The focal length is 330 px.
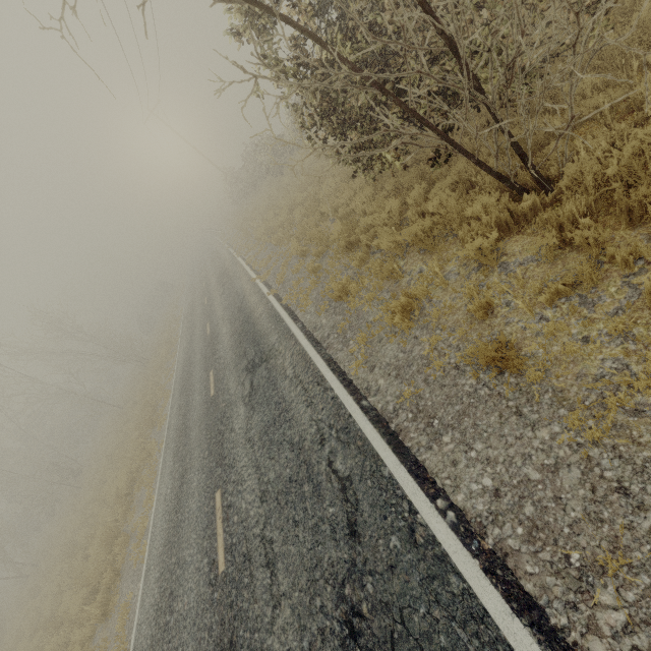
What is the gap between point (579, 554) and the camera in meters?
2.57

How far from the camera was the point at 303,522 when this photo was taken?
15.5ft

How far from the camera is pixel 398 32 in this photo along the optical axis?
5352 millimetres

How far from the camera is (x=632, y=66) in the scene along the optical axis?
4621mm

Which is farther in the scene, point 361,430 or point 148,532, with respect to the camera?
point 148,532

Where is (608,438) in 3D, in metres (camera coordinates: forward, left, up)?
(2.79, -2.43, -0.97)

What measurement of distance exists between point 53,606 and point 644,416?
67.8 feet

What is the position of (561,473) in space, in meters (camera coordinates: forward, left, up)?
(2.92, -2.12, -1.33)

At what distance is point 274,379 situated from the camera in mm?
7879

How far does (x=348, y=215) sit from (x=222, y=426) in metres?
7.26

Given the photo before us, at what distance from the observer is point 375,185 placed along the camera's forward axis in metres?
9.57

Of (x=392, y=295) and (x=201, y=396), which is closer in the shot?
(x=392, y=295)

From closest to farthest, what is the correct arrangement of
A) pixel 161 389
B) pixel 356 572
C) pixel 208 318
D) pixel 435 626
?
pixel 435 626, pixel 356 572, pixel 208 318, pixel 161 389

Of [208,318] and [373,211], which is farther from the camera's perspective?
[208,318]

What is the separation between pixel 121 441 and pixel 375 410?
21496mm

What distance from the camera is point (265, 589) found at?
15.1 feet

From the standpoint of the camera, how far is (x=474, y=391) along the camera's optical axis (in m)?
3.96

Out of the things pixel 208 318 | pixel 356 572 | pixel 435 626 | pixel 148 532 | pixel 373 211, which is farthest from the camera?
pixel 208 318

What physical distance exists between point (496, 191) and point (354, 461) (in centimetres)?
487

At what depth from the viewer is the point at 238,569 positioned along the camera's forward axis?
5273 millimetres

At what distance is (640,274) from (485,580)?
10.7 ft

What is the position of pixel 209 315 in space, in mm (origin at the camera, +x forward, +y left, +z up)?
(18234, 6524, 541)
